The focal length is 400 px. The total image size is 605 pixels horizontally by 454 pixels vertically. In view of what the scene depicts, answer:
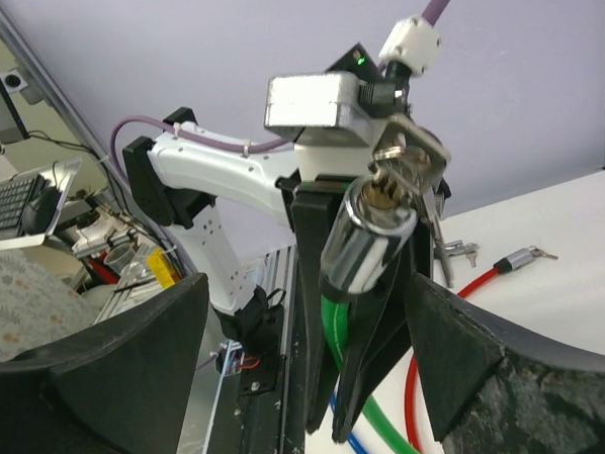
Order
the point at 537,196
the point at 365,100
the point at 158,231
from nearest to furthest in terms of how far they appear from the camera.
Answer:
1. the point at 365,100
2. the point at 537,196
3. the point at 158,231

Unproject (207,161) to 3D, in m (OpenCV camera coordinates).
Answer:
(-0.093, -0.065, 0.391)

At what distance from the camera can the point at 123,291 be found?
3.795ft

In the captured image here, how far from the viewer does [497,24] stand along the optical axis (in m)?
0.695

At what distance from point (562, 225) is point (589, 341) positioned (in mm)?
252

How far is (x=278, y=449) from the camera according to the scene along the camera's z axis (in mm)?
574

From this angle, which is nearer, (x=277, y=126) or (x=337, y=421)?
(x=277, y=126)

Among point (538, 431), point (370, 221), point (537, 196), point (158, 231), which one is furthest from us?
point (158, 231)

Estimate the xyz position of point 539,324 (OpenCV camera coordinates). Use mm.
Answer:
(346, 142, 566)

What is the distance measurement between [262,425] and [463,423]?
593 mm

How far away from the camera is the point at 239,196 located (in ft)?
1.288

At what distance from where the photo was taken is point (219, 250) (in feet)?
1.868

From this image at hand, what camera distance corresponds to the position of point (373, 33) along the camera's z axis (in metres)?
0.713

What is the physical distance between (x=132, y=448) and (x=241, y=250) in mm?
933

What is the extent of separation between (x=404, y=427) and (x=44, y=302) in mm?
2411

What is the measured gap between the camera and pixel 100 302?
2.739m

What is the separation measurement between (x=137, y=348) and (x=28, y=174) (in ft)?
3.263

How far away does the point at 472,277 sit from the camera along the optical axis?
68.5 cm

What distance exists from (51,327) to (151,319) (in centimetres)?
263.8

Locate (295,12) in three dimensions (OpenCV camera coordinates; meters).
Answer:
(-0.012, -0.378, 0.699)

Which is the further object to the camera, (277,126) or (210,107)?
(210,107)

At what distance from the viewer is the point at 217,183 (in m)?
0.400

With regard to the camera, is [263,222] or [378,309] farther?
[263,222]
